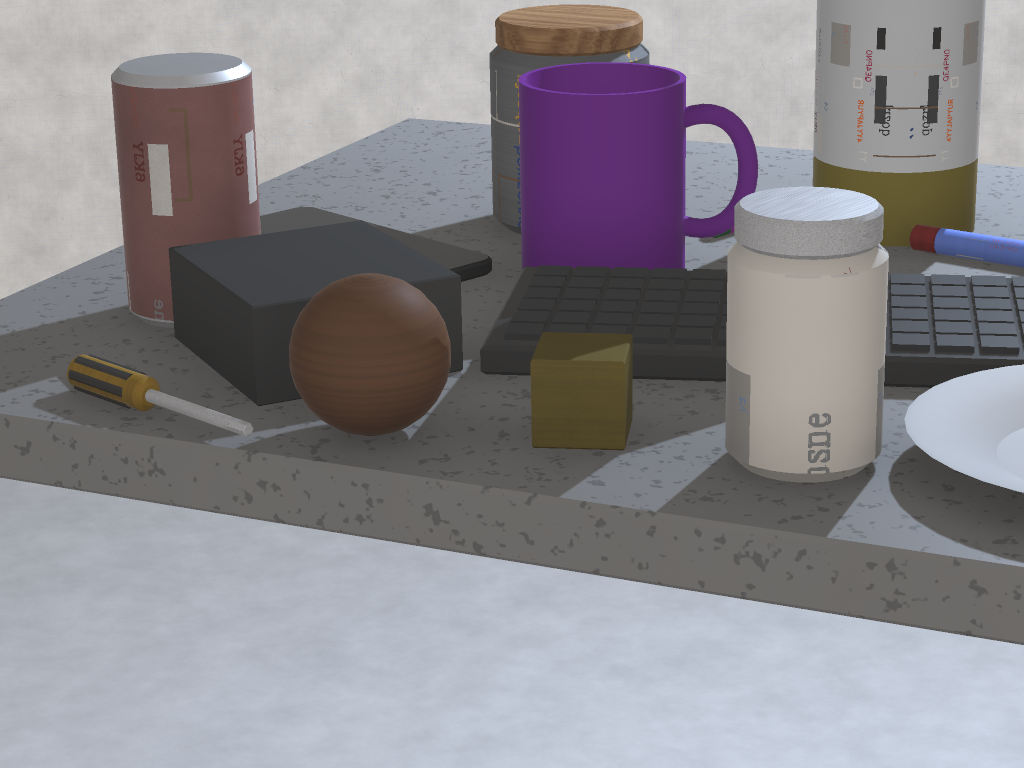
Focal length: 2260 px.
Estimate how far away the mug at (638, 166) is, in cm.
112.5
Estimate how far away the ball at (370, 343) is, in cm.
92.1
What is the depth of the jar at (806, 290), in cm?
88.1
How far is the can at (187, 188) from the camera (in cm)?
105.6
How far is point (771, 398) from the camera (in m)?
0.863
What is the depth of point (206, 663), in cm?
244.9
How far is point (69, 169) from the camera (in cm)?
361.5
